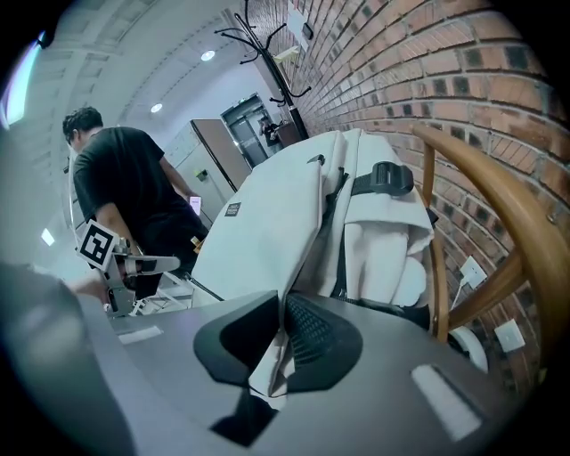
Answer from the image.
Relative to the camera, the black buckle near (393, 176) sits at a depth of 90 mm.
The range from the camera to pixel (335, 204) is 122 mm.
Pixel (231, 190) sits 2148 mm from the camera.
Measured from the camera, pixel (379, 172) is 98 mm away.
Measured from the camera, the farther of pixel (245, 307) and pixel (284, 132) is pixel (284, 132).
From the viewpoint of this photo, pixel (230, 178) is 2107 mm away.
